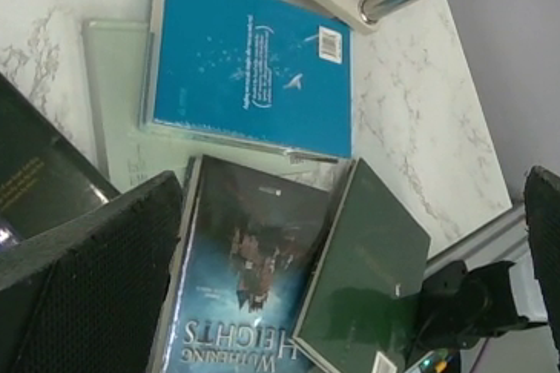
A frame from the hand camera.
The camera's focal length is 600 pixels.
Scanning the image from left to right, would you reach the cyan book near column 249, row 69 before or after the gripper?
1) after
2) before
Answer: 2
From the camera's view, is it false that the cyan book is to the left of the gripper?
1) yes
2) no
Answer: 2
